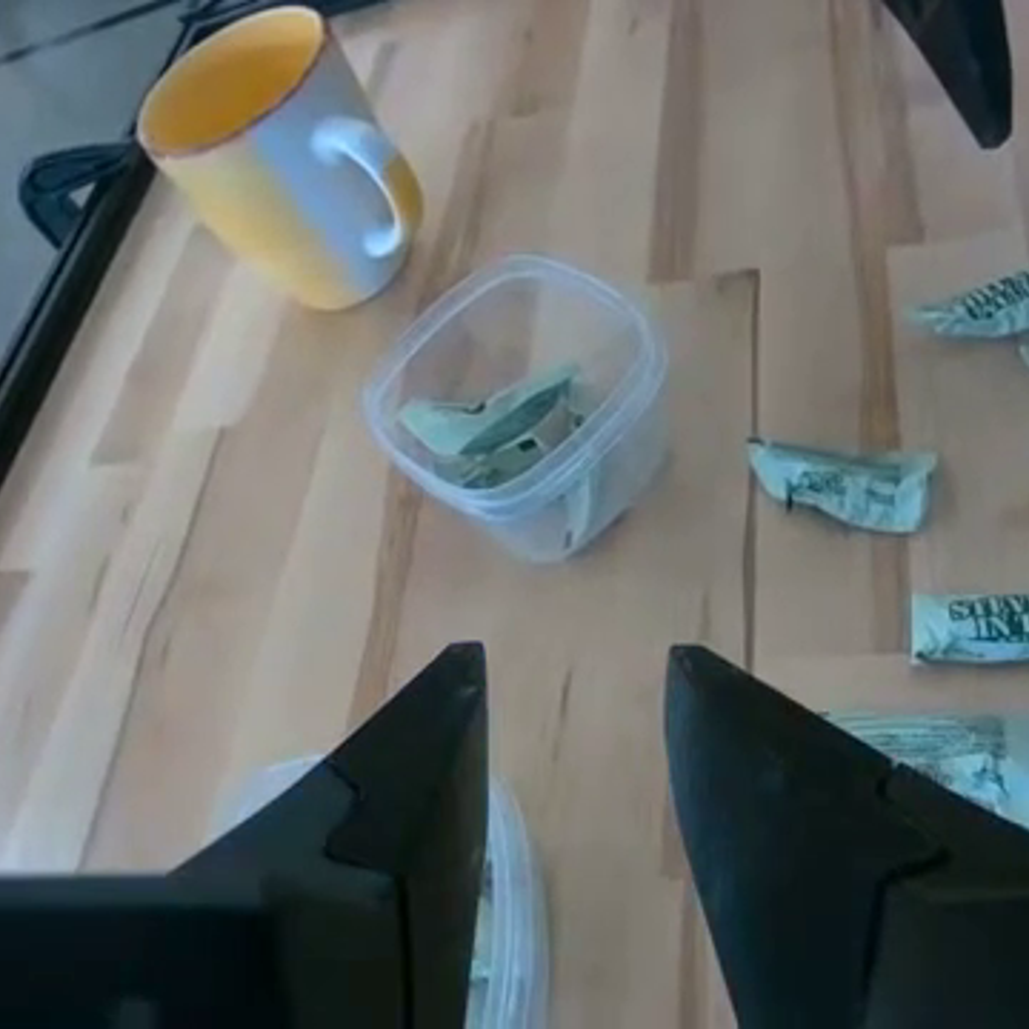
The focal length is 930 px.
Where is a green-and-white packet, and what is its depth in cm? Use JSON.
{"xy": [973, 627], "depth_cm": 23.8}
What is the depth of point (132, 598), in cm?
37.5
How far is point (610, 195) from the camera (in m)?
0.393
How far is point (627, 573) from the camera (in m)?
0.297
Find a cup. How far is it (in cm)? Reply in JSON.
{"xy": [261, 132], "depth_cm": 33.3}
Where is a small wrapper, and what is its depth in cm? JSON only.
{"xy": [870, 490], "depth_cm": 27.1}
